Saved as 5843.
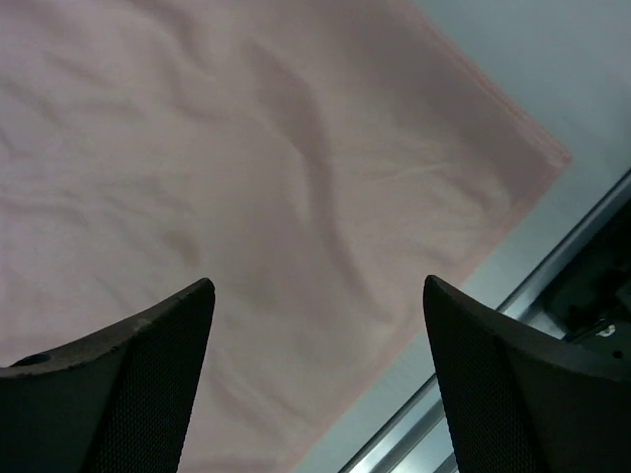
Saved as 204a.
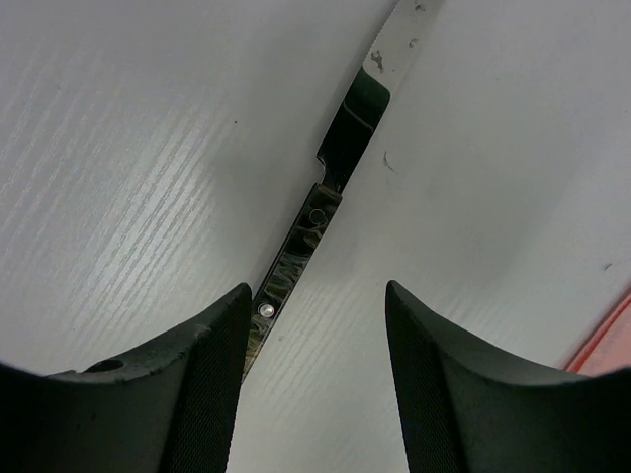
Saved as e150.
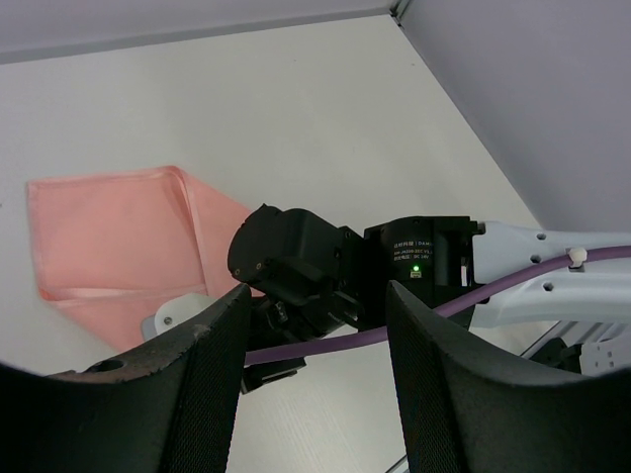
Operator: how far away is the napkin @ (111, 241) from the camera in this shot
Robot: It's about 48.3 cm away.
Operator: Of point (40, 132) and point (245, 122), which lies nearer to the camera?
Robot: Point (40, 132).
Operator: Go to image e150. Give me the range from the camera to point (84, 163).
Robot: I'd estimate 51.0 cm.
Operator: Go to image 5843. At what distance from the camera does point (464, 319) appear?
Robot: Depth: 10.7 cm.
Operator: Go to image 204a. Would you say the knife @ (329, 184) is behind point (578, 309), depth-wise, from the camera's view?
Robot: Nope
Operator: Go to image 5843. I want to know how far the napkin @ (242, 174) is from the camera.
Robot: I'd say 22.8 cm.
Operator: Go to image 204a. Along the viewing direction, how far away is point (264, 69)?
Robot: That's 15.1 cm.
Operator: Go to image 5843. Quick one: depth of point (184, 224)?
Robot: Somewhere near 22.7 cm.
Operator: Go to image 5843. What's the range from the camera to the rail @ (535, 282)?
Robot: Estimated at 24.1 cm.
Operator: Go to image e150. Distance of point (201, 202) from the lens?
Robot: Maybe 53.9 cm.
